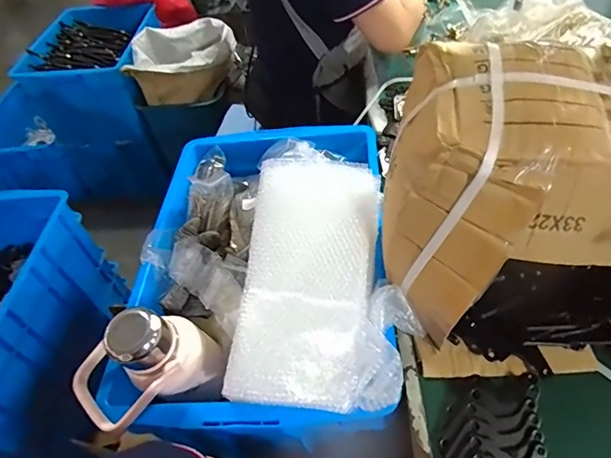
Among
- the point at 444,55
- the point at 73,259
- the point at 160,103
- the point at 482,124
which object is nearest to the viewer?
the point at 482,124

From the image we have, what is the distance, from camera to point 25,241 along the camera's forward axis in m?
1.21

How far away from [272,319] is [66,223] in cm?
76.2

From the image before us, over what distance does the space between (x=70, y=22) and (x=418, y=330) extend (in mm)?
1843

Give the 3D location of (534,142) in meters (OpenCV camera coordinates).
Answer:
(0.208, -0.078, 0.380)

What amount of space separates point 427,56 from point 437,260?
0.22 metres

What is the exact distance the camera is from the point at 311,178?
0.57m

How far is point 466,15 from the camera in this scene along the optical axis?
1129 mm

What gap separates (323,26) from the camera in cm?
93.2

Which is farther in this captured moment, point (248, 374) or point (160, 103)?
point (160, 103)

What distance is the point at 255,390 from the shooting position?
0.49 metres

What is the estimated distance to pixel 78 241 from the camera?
1.11 m

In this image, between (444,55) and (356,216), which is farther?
(356,216)

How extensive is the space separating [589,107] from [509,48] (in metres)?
0.10

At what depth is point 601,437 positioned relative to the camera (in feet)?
1.53

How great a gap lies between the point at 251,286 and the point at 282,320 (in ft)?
0.20

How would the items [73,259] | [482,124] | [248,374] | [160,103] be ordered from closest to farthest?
[482,124], [248,374], [73,259], [160,103]

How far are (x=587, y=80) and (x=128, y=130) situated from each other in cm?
154.3

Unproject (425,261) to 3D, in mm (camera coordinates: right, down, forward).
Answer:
(133, 35, 468)

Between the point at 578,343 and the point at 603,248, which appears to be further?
the point at 578,343

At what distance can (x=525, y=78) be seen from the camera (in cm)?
40.4

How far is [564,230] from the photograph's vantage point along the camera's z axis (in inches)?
16.35

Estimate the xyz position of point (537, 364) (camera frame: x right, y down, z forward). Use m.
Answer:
(0.284, 0.165, 0.510)
